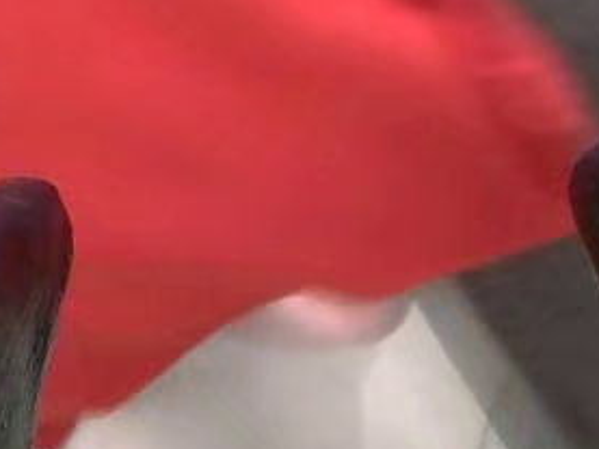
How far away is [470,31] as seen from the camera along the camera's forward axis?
18.5 centimetres

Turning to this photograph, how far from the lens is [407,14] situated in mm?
183

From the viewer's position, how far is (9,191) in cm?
8.6

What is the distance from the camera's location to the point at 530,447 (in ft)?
2.054

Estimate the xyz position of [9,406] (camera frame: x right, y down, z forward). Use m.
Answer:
(-0.026, 0.016, 0.077)

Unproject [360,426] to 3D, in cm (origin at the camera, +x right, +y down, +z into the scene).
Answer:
(4.0, 14.1, 63.6)

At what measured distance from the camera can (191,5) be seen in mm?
180

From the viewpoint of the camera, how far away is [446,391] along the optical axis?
0.631 m

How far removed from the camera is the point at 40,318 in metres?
0.087

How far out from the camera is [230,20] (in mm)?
179

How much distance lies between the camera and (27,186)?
0.294ft
